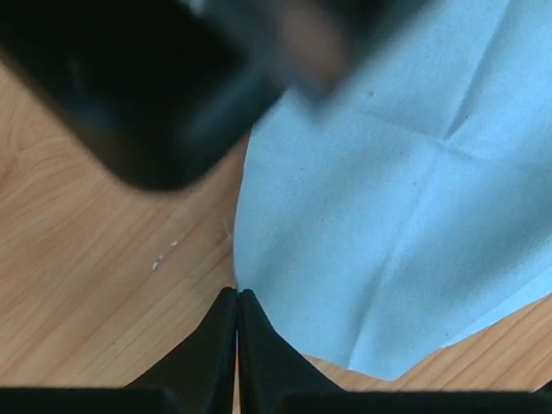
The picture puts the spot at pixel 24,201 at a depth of 15.8 cm.
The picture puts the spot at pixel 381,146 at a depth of 15.0 cm.
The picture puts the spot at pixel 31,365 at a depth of 17.5 cm.
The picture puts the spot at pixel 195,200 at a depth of 15.7 cm.
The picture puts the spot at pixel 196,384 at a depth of 7.3 cm.
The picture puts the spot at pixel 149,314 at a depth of 16.8 cm.
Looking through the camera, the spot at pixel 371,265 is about 16.0 cm away.
